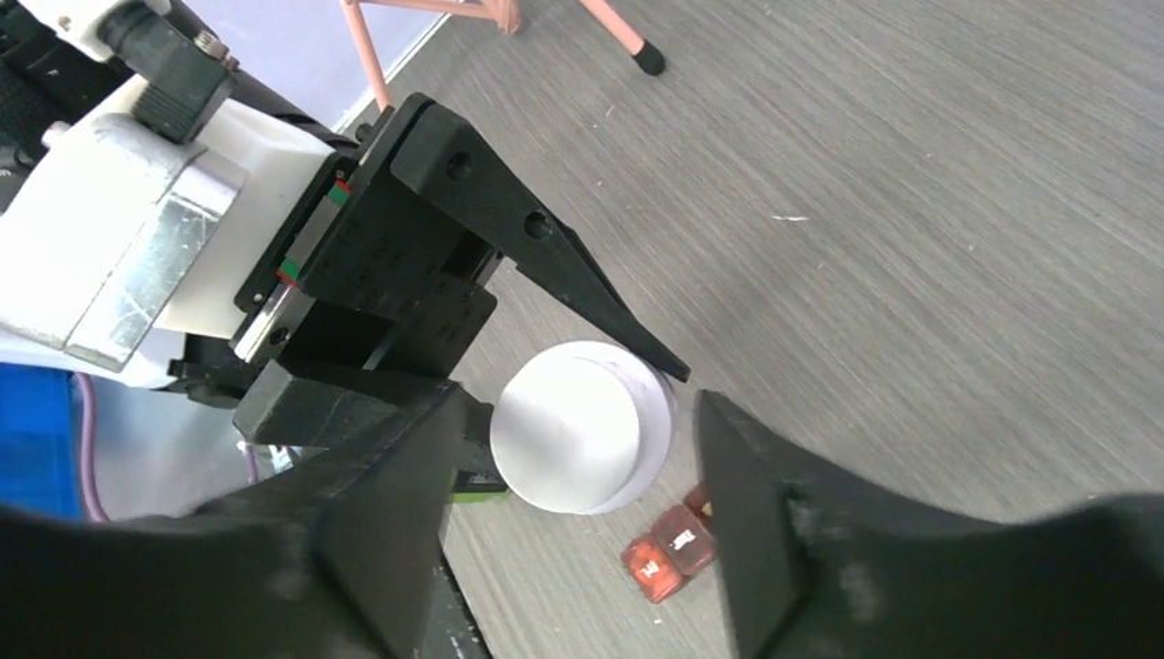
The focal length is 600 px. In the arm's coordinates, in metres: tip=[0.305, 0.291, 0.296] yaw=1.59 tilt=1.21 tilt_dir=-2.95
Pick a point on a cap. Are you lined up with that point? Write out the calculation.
Cap: at (582, 427)
Going straight down, the gripper lands at: (573, 398)
Offset right in the image ≈ 0.003 m
Offset up in the image ≈ -0.008 m
Image right, in the arm's axes = (cos(yaw), sin(yaw)) = (cos(1.59), sin(1.59)) = (-0.019, 1.000)
Image up, in the arm's axes = (-sin(yaw), cos(yaw)) = (-1.000, -0.019)
Move = offset right × image right + offset up × image up = 0.003 × (-0.019, 1.000) + (-0.008) × (-1.000, -0.019) = (0.008, 0.003) m
Goal = tip + move = (0.305, 0.291) + (0.008, 0.003) = (0.313, 0.294) m
Length of the move = √(0.008² + 0.003²) = 0.009 m
Lined up (within 0.02 m)? 0.009 < 0.02, so yes
